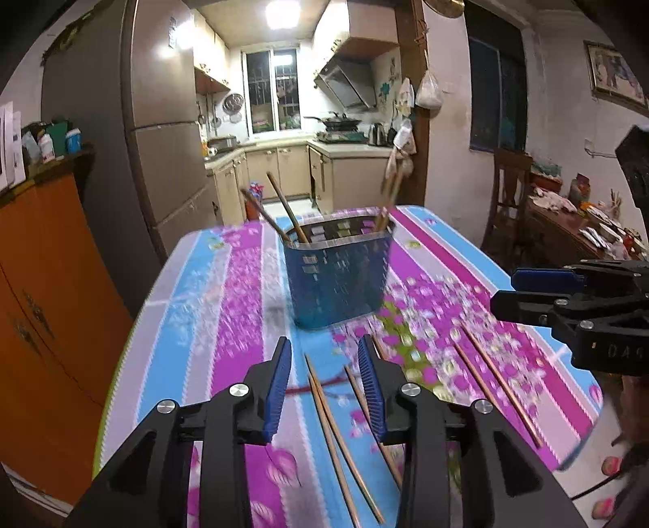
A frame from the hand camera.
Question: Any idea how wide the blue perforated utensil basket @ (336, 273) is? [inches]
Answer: approximately 5.3 in

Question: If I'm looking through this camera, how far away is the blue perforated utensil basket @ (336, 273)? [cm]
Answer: approximately 31.2 cm

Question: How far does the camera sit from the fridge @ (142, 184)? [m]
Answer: approximately 0.622 m

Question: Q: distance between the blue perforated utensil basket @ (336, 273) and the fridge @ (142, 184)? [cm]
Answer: approximately 74.8 cm

